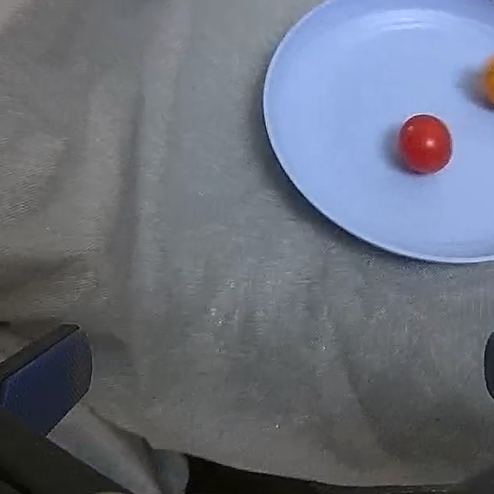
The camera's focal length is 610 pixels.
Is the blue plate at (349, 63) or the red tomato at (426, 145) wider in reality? the blue plate
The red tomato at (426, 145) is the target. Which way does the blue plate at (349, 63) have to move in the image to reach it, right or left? right
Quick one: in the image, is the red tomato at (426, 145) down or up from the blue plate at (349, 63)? down
